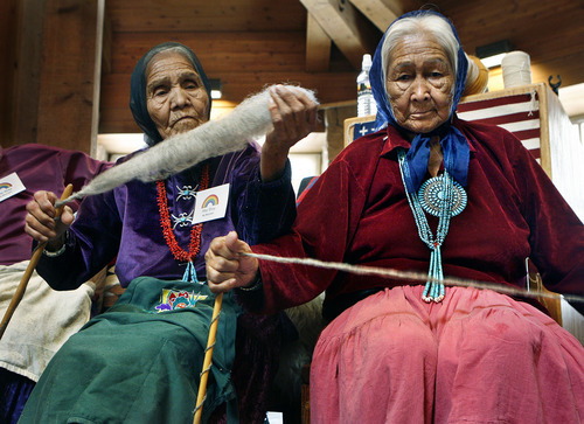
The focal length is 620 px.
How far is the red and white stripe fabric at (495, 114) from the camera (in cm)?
250.2
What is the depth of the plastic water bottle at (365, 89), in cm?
297.9
